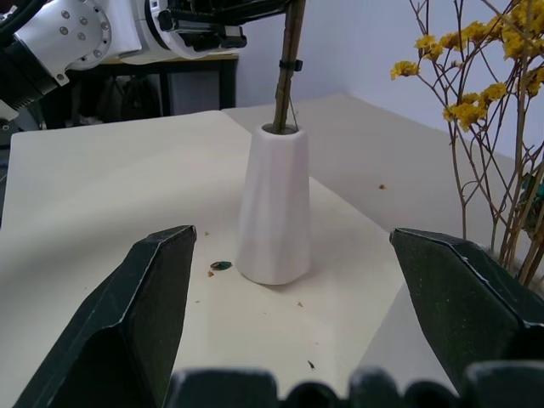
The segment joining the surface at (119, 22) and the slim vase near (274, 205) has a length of 0.192 m.
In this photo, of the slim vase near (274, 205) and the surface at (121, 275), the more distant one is the slim vase near (274, 205).
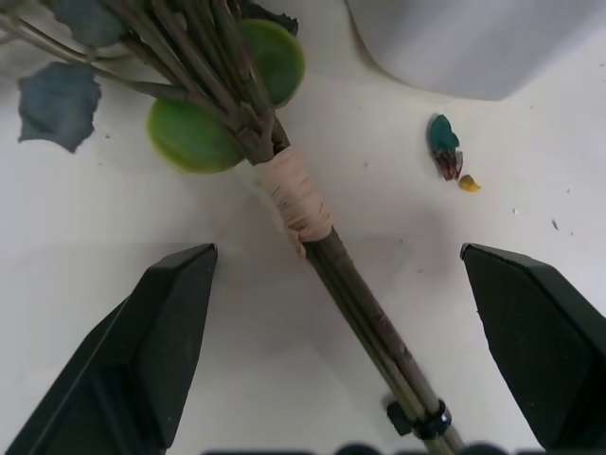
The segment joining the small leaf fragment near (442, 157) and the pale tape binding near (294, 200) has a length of 0.061 m.
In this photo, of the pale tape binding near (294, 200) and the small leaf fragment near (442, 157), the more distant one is the small leaf fragment.
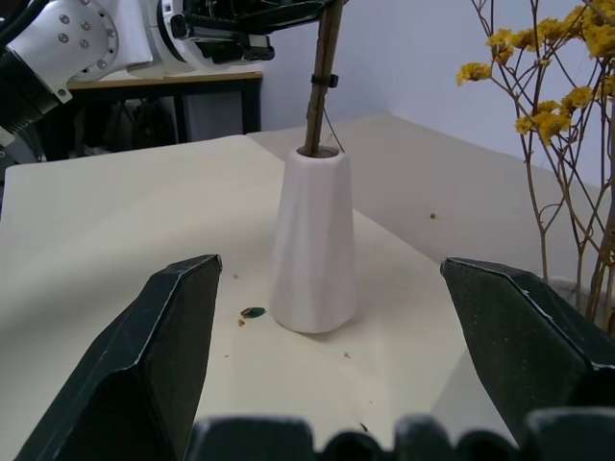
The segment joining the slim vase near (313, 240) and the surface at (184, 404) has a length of 0.221 m.
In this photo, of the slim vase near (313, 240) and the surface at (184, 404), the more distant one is the slim vase near (313, 240).
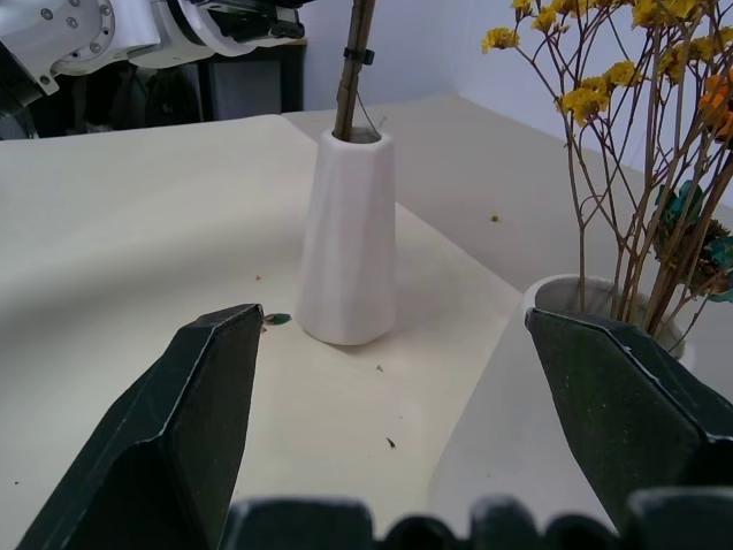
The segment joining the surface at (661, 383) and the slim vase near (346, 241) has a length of 0.245 m.
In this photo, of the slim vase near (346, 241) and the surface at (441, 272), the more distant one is the surface at (441, 272).
